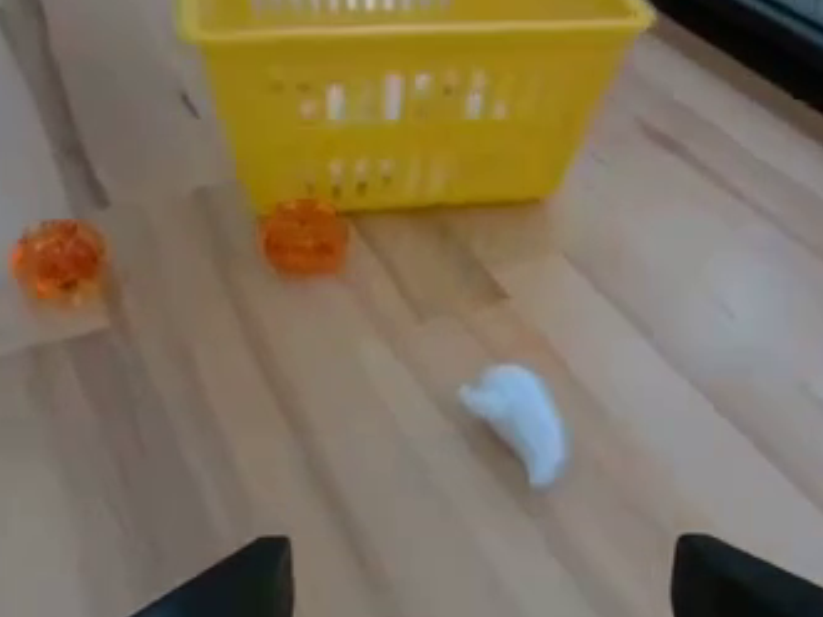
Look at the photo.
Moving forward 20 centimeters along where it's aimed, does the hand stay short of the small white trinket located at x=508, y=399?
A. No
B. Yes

A

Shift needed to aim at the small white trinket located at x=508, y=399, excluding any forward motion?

right: 1.1 centimeters / up: 0.2 centimeters

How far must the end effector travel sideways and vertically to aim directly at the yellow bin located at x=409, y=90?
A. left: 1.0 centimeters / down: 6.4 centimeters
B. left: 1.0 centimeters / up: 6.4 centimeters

B

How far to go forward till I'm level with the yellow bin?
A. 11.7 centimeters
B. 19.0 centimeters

A

